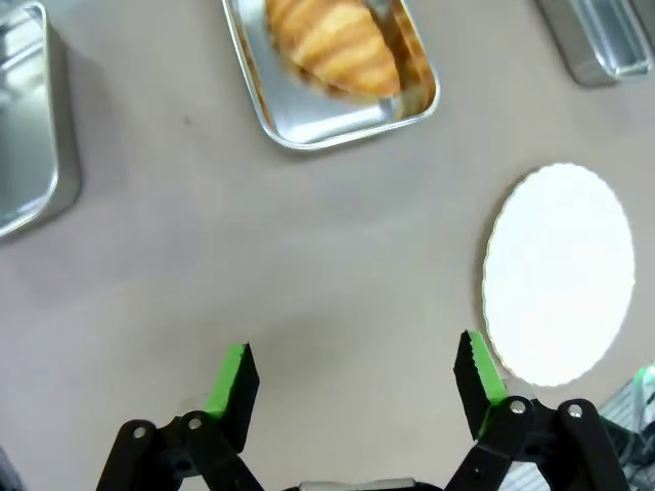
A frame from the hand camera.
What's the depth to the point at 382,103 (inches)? around 11.1 in
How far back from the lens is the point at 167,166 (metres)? around 0.259 m
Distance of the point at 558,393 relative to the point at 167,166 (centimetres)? around 44.0 cm
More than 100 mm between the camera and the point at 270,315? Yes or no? yes
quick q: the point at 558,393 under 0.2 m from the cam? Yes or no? no
